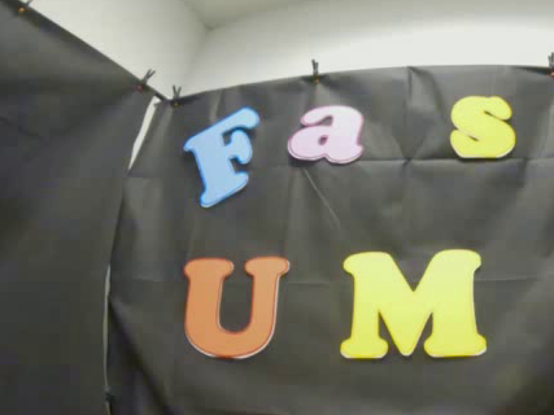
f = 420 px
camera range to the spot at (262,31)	275.9 cm.
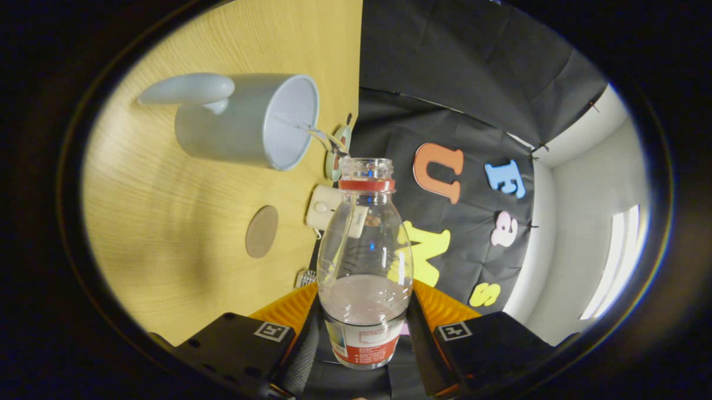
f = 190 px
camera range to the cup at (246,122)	7.1 cm.
